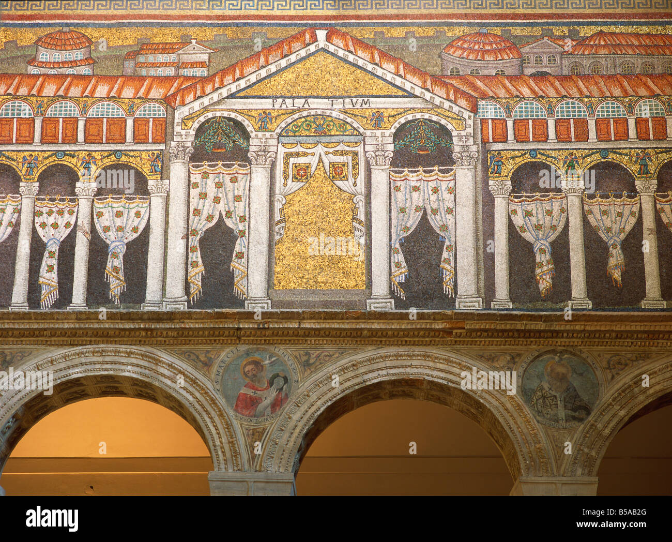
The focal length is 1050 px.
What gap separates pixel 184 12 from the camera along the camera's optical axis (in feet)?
45.3

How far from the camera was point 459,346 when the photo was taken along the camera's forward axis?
1235cm

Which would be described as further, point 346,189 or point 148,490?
point 148,490

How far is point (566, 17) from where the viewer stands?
541 inches

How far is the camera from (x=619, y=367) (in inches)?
483

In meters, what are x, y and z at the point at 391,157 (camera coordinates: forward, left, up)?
(13.15, -0.69, 1.42)

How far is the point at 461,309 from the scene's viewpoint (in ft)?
40.9

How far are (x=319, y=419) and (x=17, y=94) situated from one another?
18.7 feet

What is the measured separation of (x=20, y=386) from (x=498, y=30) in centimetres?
749

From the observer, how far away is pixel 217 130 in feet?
43.6

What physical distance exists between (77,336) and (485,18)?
6615 mm

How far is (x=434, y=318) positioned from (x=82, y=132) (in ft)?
16.5

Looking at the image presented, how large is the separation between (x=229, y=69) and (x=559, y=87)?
167 inches

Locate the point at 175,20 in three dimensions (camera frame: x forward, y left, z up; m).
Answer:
(13.77, 2.11, 3.30)

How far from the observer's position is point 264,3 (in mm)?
13844

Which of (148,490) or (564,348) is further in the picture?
(148,490)

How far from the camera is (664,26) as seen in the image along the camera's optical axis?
1371cm

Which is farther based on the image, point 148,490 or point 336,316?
point 148,490

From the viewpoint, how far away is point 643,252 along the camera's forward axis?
12766mm

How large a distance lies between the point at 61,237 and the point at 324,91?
379 cm
